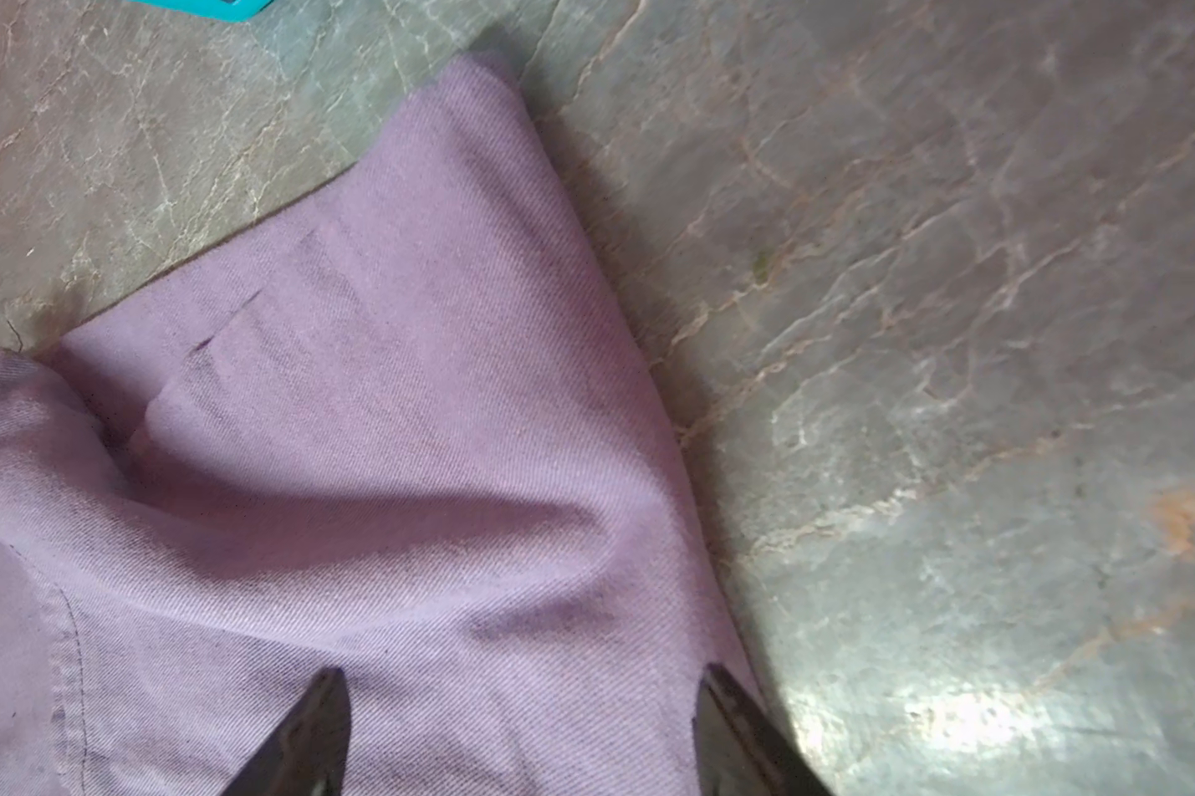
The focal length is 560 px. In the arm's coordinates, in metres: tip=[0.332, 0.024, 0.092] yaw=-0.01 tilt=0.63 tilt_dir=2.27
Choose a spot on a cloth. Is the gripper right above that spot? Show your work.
Cloth: at (343, 455)
Spot straight below the gripper: (621, 588)
Gap right in the picture ≈ -0.093 m
Gap up in the picture ≈ 0.030 m
Picture right, in the arm's axes = (cos(yaw), sin(yaw)) = (cos(-0.01), sin(-0.01)) = (1.000, -0.010)
Picture up, in the arm's axes = (-sin(yaw), cos(yaw)) = (0.010, 1.000)
Move = gap right × picture right + gap up × picture up = -0.093 × (1.000, -0.010) + 0.030 × (0.010, 1.000) = (-0.093, 0.031) m
Target = tip + move = (0.332, 0.024) + (-0.093, 0.031) = (0.239, 0.055) m
Length of the move = √((-0.093)² + 0.031²) = 0.098 m
Lined up (within 0.02 m)? 0.098 ≥ 0.02, so no
